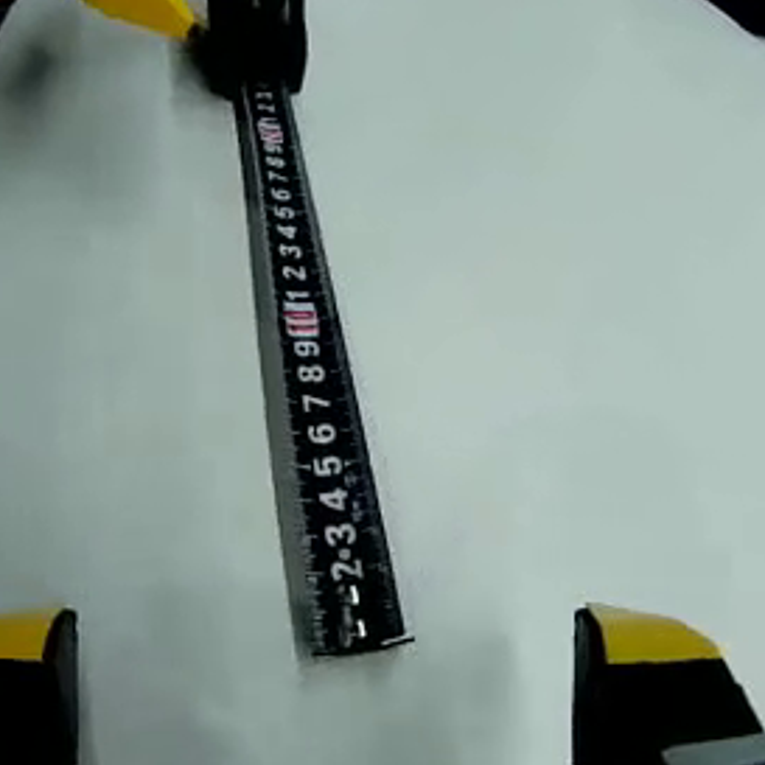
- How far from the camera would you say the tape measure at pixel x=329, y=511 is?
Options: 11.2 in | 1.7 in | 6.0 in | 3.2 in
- 6.0 in
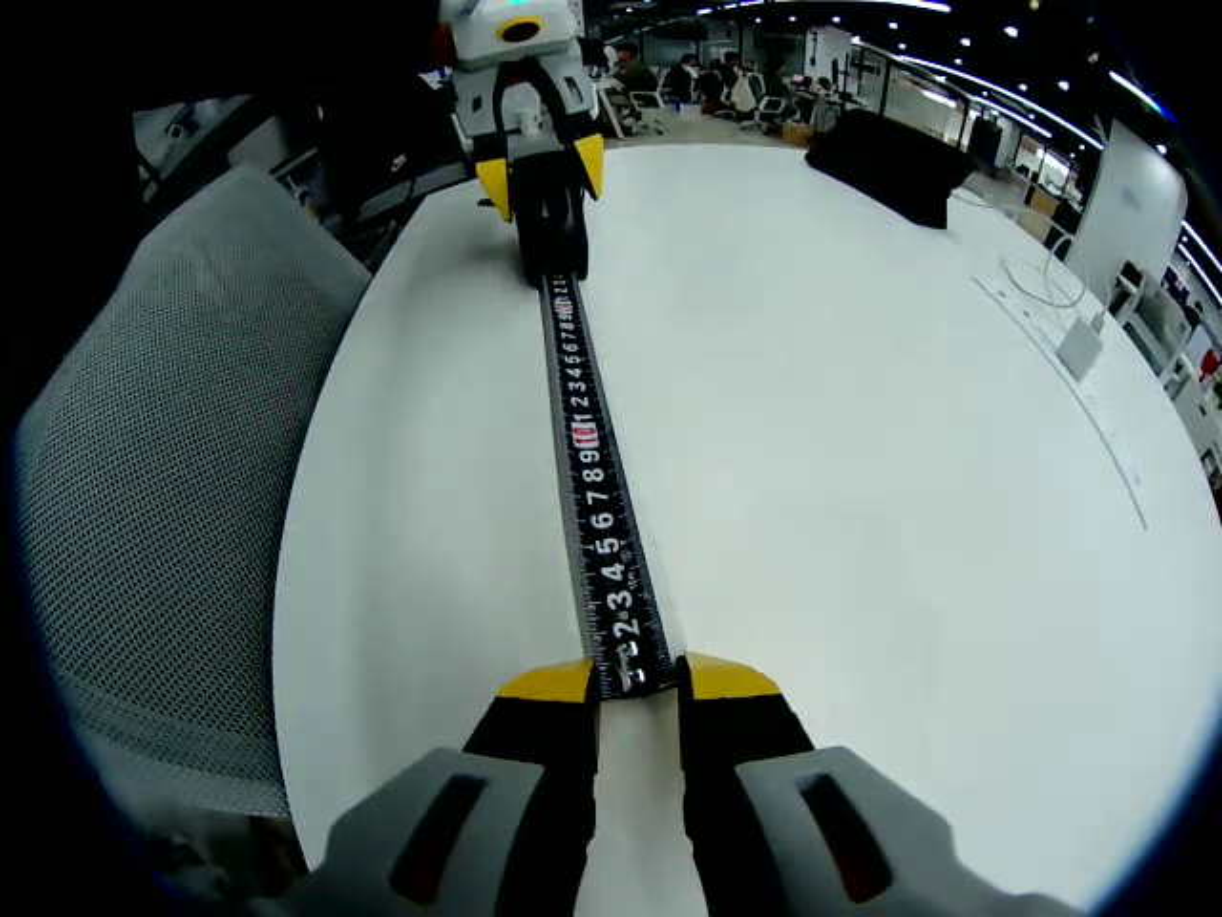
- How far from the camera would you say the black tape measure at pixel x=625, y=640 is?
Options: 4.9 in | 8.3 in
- 4.9 in
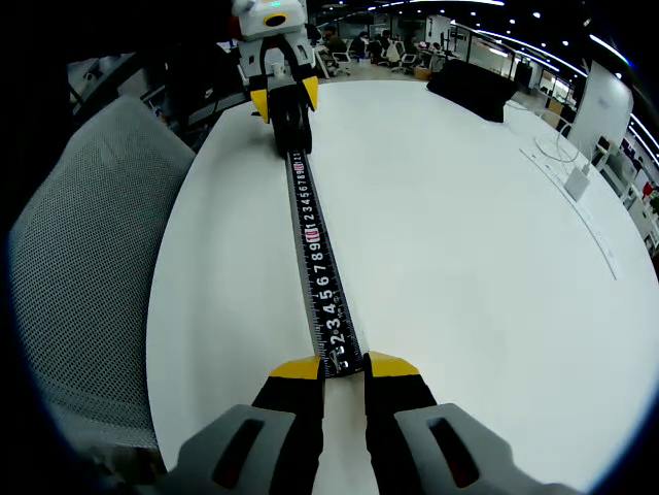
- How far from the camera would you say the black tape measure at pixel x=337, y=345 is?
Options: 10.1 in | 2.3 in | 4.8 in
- 4.8 in
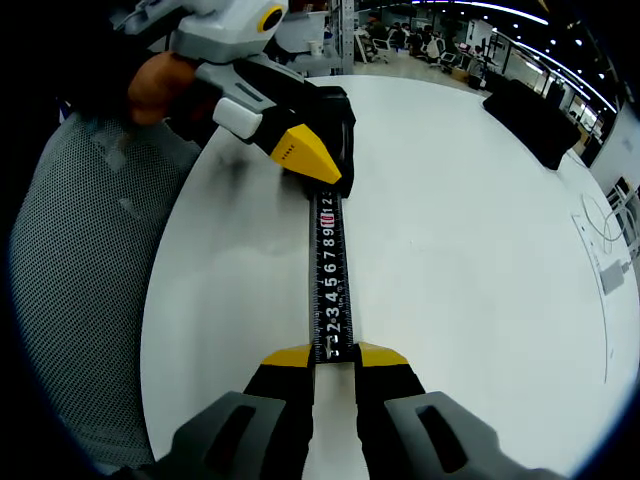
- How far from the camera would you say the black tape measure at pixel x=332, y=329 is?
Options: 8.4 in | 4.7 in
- 4.7 in
